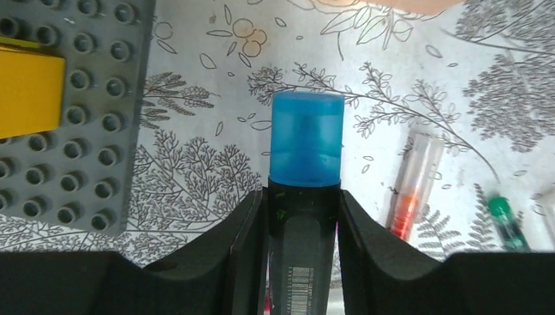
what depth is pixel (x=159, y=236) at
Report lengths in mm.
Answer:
around 194 mm
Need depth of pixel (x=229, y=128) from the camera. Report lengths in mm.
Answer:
around 179 mm
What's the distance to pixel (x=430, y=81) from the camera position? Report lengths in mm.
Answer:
around 167 mm
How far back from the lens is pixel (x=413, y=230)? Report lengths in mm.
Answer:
around 184 mm
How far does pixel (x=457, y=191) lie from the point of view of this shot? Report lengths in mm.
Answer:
around 178 mm
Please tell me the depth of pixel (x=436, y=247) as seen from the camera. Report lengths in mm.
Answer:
around 185 mm
